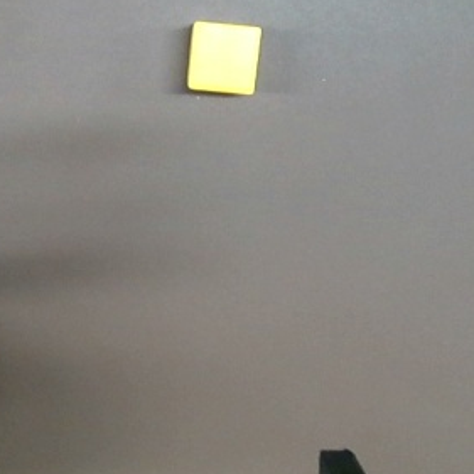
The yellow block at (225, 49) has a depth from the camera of 498 millimetres.
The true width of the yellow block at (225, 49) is 51 millimetres.
